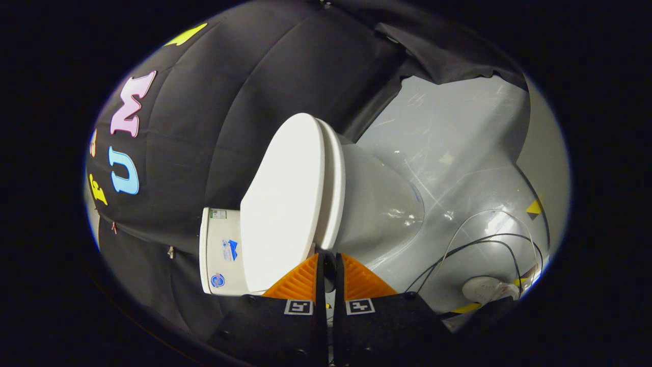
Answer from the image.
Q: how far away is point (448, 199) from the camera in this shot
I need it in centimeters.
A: 36.5 cm.
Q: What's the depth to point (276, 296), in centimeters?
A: 7.5 cm.
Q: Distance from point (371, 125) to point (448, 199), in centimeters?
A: 46.8 cm.
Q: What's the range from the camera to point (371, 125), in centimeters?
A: 65.1 cm.
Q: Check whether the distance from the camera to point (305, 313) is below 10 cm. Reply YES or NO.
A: YES.
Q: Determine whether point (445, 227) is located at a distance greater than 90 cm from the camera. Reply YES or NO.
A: NO.
